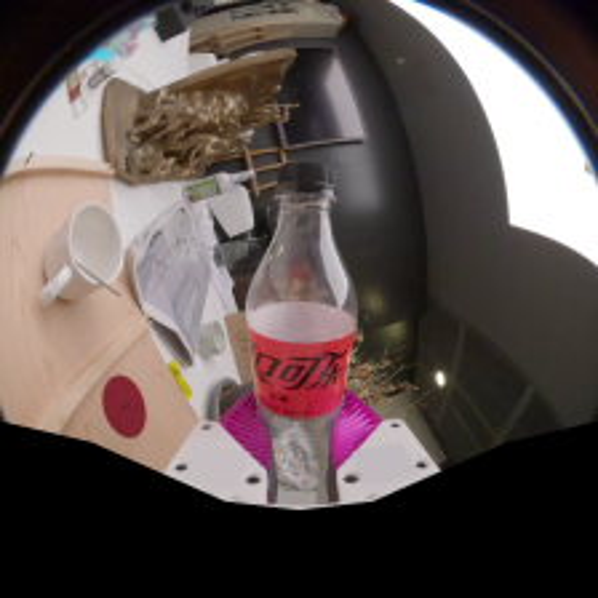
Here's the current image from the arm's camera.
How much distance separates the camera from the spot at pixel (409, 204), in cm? 231.9 cm
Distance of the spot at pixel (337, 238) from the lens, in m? 2.400 m
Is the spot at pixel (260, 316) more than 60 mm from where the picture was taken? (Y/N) Y
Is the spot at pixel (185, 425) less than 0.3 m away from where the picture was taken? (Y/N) N
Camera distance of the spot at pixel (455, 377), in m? 2.407 m
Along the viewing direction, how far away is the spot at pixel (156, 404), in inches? 11.7 in
